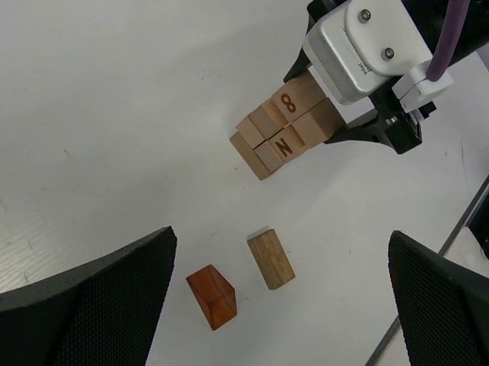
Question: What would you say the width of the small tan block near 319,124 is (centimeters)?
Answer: 3.9 cm

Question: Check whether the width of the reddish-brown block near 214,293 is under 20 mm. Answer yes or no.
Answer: no

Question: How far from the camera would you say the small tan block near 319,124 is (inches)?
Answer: 12.6 in

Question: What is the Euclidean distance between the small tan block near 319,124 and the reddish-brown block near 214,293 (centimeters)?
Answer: 18.5 cm

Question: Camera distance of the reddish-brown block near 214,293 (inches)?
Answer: 13.7 in

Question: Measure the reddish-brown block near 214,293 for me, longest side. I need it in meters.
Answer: 0.057 m

